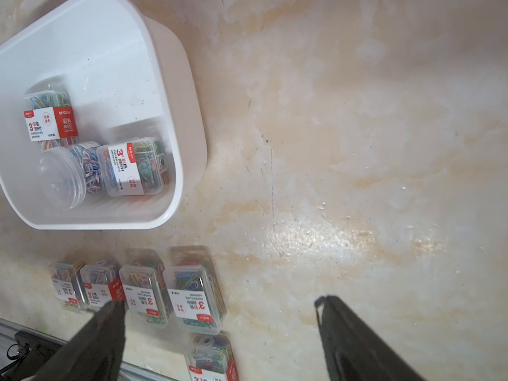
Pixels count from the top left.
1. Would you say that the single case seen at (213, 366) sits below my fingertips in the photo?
Yes.
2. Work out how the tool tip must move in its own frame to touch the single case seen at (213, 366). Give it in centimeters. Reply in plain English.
From the current fingertip position, the single case seen at (213, 366) is reached by moving 0.7cm left, 21.2cm down and 10.2cm forward.
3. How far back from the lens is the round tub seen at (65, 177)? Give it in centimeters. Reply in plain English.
Looking through the camera, the round tub seen at (65, 177) is about 25.5cm away.
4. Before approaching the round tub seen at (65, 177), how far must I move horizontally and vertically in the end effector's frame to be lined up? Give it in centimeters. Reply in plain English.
To center the round tub seen at (65, 177) on the tool axis, the gripper moves 15.3cm left and 2.9cm down.
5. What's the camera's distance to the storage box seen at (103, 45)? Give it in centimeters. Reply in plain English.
The range from the camera to the storage box seen at (103, 45) is 25.4cm.
